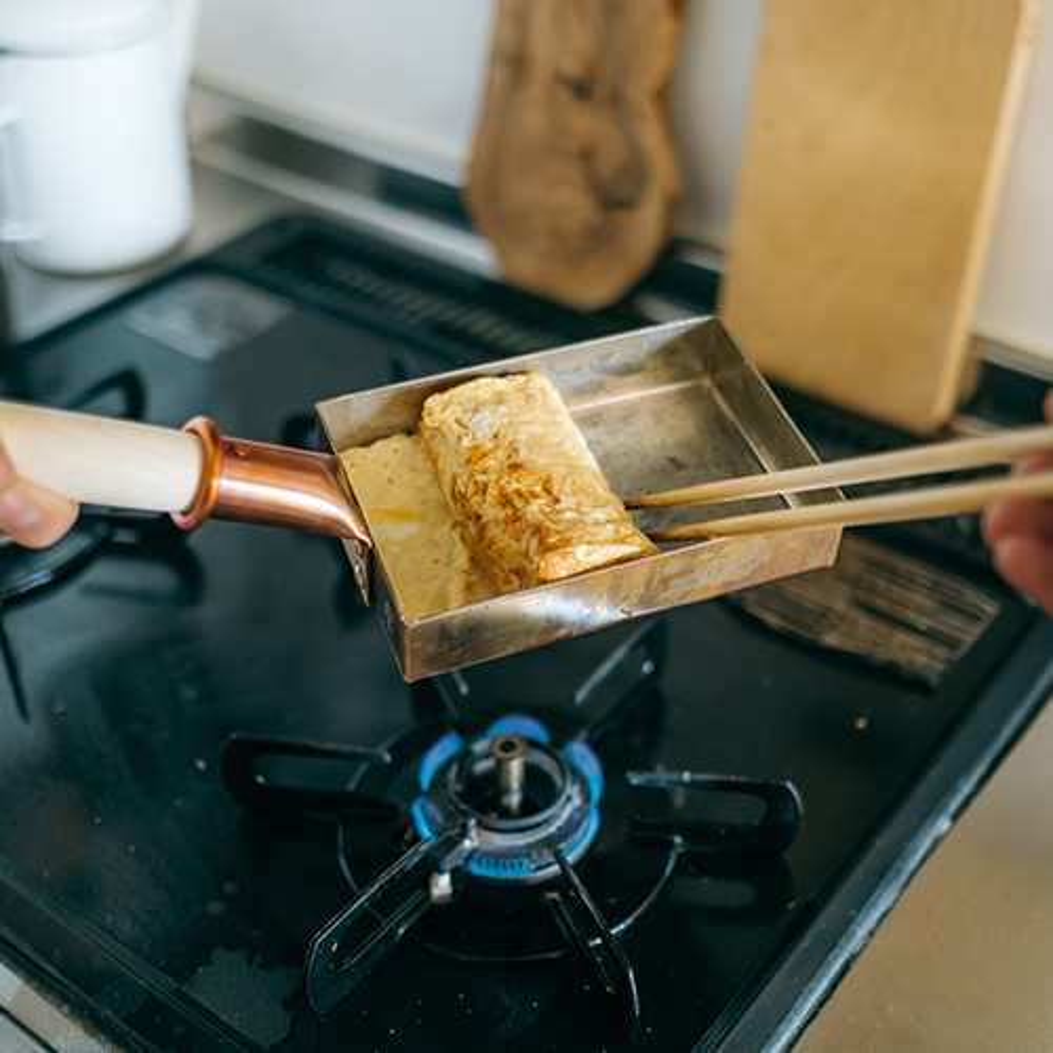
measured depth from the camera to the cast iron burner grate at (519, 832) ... 82.3 centimeters
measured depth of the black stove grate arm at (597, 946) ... 79.3 centimeters
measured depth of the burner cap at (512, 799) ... 83.6 centimeters
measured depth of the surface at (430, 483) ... 82.2 centimeters
